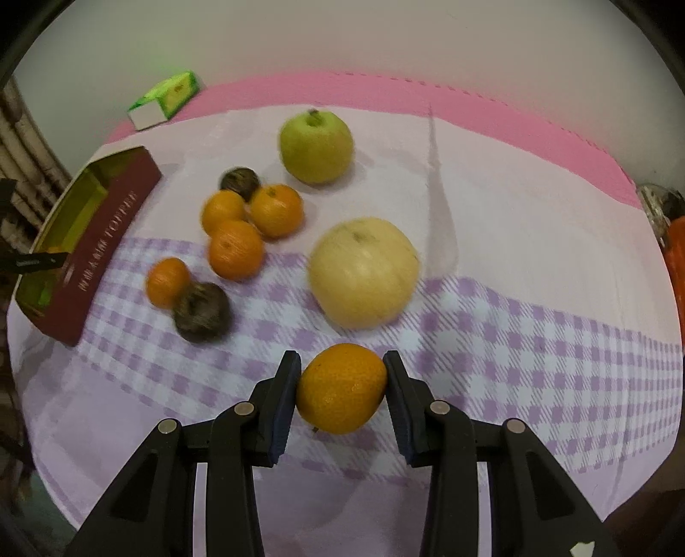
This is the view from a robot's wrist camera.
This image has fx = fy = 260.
- Tell me how far it is between the spot at (432, 123) and the spot at (461, 229). Report lengths in metres. A rough figure will do.
- Just about 0.19 m.
- What depth would a depth sensor at the camera report for the spot at (209, 314)? Report lengths in metres. A rough figure will do.
- Somewhere near 0.15 m.
- Any idea how far the spot at (379, 185) is from the spot at (360, 277)? Report lengths in metres. A rough figure will do.
- It's about 0.13 m.
- From where the camera sits, does the spot at (379, 185) lie nearer than the spot at (360, 277)?
- Nope.
- For this image, determine the depth of the spot at (432, 123). Report lengths in metres. A rough figure will do.
- Approximately 0.27 m.
- please estimate depth for the spot at (147, 291)
Report lengths in metres. A rough figure will do.
- That's 0.15 m.
- How far back from the lens is the spot at (461, 229)? Report lengths in metres. A rough figure will do.
- The spot at (461, 229) sits about 0.19 m away.
- How far is the spot at (314, 334) from me, looking through this camera? Report lengths in metres. A rough figure will do.
- It's 0.16 m away.
